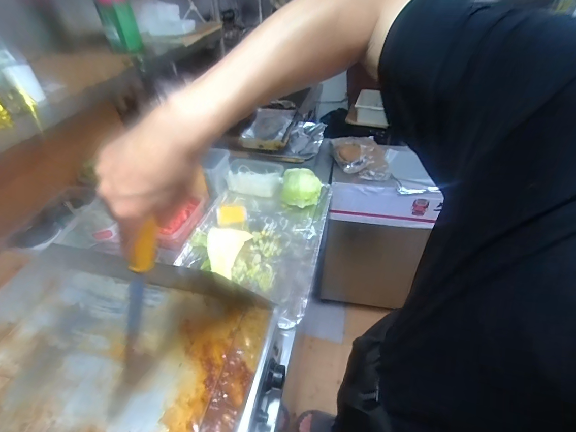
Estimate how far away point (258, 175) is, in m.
1.07
